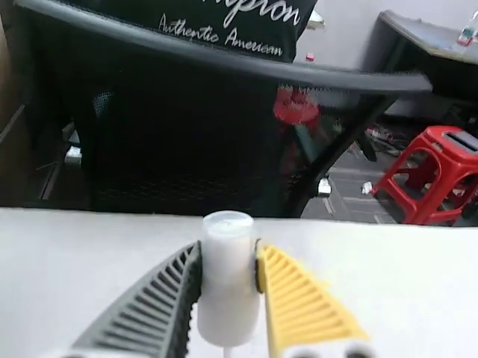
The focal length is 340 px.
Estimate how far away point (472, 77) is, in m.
2.05
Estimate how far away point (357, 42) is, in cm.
208.2
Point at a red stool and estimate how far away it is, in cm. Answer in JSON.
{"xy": [441, 180], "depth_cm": 145.8}
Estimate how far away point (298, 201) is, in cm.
69.6
